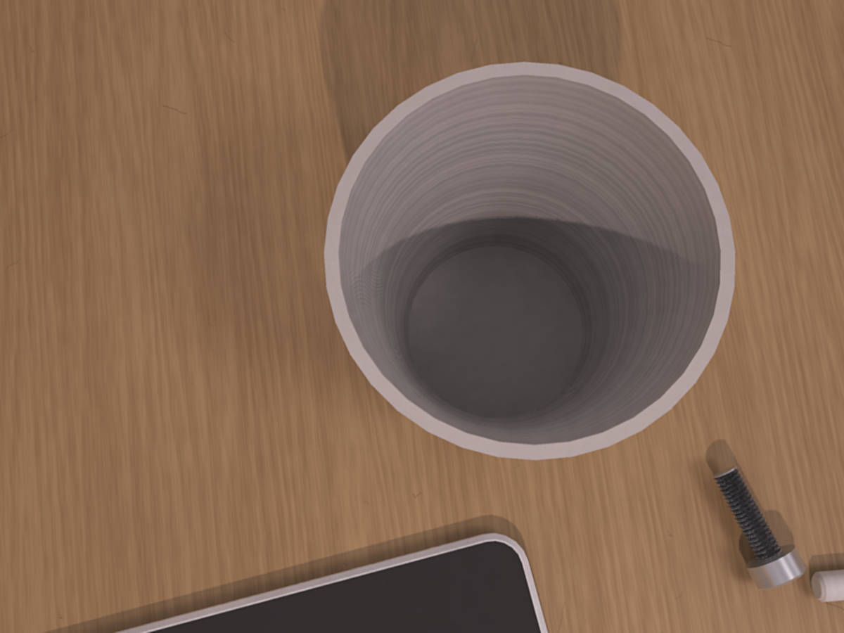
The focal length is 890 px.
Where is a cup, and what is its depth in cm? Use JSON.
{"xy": [529, 261], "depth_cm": 27.9}
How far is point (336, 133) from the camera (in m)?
0.291
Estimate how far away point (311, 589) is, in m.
0.256
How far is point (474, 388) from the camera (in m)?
0.271
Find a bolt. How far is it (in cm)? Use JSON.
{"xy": [759, 535], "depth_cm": 25.5}
